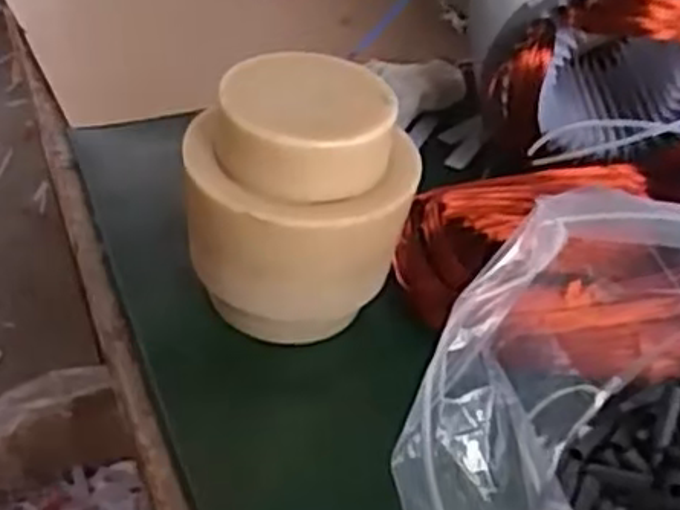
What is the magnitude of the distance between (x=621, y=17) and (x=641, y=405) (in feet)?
0.742

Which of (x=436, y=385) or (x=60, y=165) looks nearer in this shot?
(x=436, y=385)

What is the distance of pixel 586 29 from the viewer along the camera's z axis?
0.556 meters

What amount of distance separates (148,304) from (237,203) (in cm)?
12.4

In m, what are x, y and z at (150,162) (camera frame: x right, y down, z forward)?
(-0.126, -0.061, 0.610)

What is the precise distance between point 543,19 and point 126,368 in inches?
12.65

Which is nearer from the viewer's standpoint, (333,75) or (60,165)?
(333,75)

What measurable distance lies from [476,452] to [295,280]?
0.369 feet

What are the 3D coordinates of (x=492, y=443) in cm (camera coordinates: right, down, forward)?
(6.4, 8.0, 40.5)

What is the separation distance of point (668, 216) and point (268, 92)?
0.625 feet

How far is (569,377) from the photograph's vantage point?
0.448 m

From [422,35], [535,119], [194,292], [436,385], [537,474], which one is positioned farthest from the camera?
[422,35]

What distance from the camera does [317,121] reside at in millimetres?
433

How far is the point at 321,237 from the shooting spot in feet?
1.399

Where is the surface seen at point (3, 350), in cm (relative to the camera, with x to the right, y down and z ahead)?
(-57.1, 16.3, 153.9)

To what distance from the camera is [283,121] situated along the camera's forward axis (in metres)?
0.428

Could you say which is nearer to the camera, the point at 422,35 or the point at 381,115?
the point at 381,115

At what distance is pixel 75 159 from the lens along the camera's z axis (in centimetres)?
61.8

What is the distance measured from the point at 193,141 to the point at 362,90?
0.087 m

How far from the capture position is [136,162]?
24.09 inches

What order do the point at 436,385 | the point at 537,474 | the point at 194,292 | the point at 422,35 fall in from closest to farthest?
1. the point at 436,385
2. the point at 537,474
3. the point at 194,292
4. the point at 422,35

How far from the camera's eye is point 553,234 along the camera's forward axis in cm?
39.9

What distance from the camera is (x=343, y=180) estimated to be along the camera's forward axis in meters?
0.436
